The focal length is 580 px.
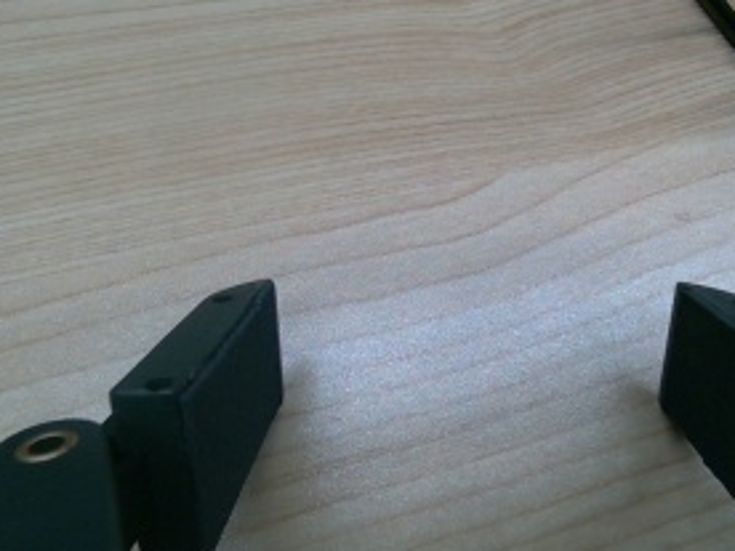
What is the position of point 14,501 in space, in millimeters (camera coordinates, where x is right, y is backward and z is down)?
(-33, -57, 22)

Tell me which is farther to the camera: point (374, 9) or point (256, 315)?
point (374, 9)

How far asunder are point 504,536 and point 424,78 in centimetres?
10.7

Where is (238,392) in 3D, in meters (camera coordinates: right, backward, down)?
(-0.016, -0.076, 0.015)

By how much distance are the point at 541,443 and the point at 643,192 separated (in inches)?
2.44

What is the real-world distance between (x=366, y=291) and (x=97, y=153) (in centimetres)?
7.4

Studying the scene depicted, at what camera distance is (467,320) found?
0.364ft

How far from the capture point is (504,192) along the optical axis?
0.412ft

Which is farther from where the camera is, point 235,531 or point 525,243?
point 525,243

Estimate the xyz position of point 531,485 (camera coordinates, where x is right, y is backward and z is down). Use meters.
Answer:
(0.028, -0.094, 0.035)

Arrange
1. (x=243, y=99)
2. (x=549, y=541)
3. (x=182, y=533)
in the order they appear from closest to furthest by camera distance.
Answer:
(x=182, y=533) < (x=549, y=541) < (x=243, y=99)

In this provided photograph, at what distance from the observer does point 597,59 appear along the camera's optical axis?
145 millimetres

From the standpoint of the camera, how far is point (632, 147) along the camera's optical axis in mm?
130

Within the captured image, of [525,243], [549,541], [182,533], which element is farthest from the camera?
[525,243]

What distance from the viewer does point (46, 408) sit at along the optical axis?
0.109 meters

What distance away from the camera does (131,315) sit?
117mm

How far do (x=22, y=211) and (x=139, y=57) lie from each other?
0.051 meters

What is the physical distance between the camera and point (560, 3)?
0.517 ft

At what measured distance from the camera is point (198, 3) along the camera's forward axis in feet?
0.545

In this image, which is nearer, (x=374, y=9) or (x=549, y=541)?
(x=549, y=541)

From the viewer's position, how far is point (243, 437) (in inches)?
3.06

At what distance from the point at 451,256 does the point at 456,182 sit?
2.0 centimetres

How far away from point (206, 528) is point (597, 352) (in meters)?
0.074
